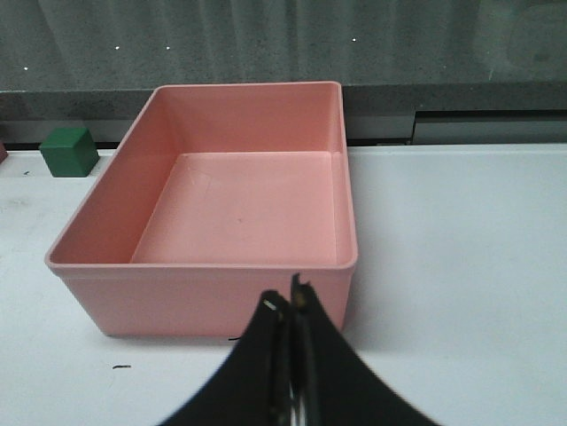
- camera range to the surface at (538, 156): 58.2 centimetres
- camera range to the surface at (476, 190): 53.6 centimetres
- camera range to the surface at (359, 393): 6.9 centimetres
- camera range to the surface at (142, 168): 50.2 centimetres
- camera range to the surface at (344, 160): 41.9 centimetres
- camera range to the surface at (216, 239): 48.6 centimetres
